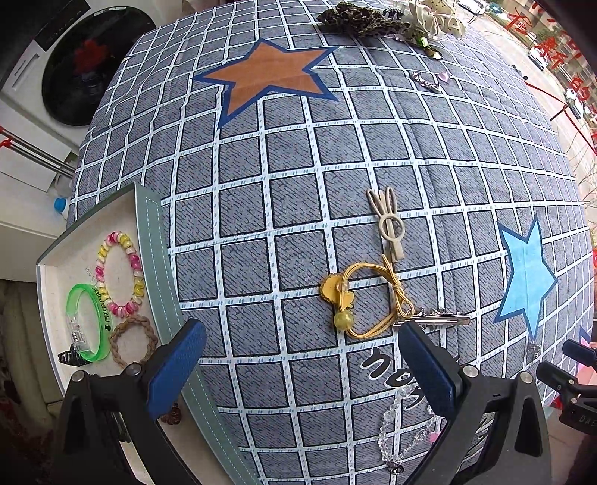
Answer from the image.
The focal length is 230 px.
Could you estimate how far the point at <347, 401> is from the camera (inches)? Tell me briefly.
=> The range from the camera to the point at <347, 401> is 5.6 in.
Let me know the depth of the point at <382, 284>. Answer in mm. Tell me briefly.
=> From where the picture was taken, the point at <382, 284> is about 152 mm away.
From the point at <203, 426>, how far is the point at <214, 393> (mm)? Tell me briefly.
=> The estimated distance from the point at <214, 393> to the point at <203, 426> is 34 mm.
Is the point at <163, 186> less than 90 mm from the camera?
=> No.
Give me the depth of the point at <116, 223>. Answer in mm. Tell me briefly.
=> The estimated depth of the point at <116, 223> from the camera is 158 mm.
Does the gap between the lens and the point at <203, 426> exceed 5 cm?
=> Yes.
